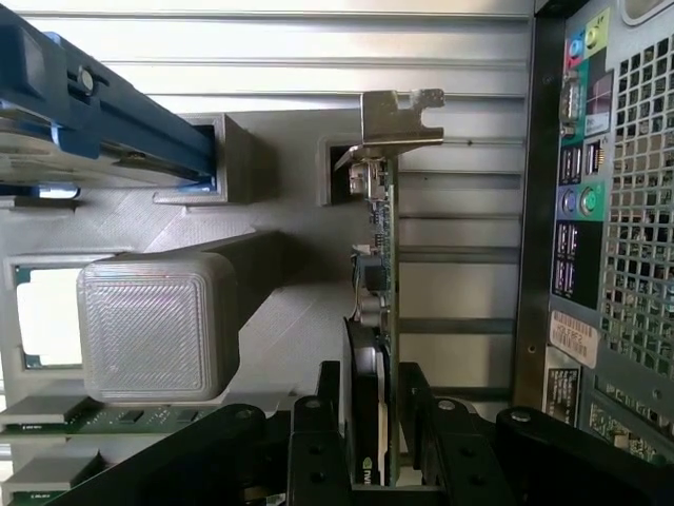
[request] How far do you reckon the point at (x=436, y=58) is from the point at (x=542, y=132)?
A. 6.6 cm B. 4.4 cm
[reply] A
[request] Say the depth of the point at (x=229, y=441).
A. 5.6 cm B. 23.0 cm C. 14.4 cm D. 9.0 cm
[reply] D
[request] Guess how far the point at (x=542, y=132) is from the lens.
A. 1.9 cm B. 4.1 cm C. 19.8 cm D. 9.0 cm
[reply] C
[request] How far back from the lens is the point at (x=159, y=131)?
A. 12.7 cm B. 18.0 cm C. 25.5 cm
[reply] A
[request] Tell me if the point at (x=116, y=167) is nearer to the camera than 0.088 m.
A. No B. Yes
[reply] A
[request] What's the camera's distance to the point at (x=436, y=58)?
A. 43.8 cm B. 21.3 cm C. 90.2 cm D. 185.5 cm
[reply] B
